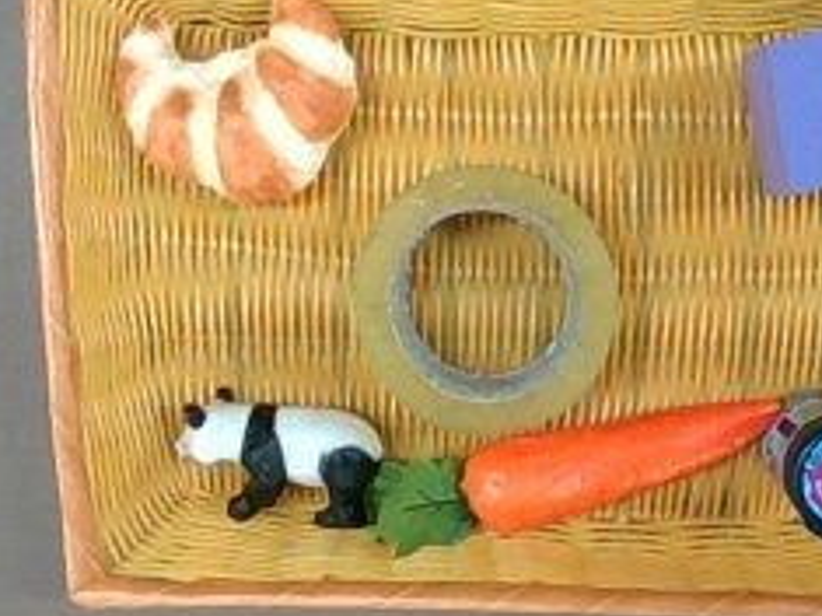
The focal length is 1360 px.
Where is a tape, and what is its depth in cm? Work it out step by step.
Location: (463, 400)
Edge pixels: (486, 166), (486, 432)
Apparent size = 432 - 166 = 266 px
Real size ≈ 11.5 cm
Distance from the camera = focal length * real size / apparent size = 1360 * 11.5 / 266 = 58.8 cm
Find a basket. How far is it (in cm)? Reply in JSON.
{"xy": [561, 50], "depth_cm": 59.7}
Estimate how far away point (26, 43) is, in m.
0.547
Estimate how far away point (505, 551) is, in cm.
59.8
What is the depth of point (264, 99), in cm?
55.5
